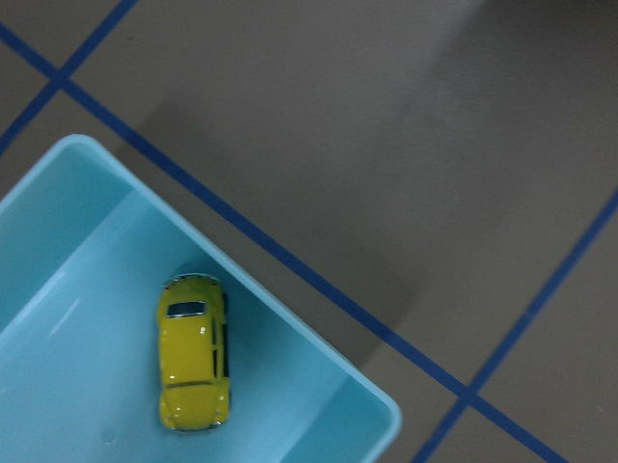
Input: Estimate depth: pixel 245,126. Answer in metres. Just the number.
Output: 0.359
Input: From the camera, how far is pixel 456,99 (metres)? Just the number.
Output: 0.369
Input: What depth would a depth sensor at the camera report for pixel 177,115 (metres)? Just the number.
Output: 0.357
Input: i need the depth for pixel 113,211
Answer in metres. Just the number.
Output: 0.349
Input: What's the depth of pixel 116,124 in this frame (metres)? Just the number.
Output: 0.354
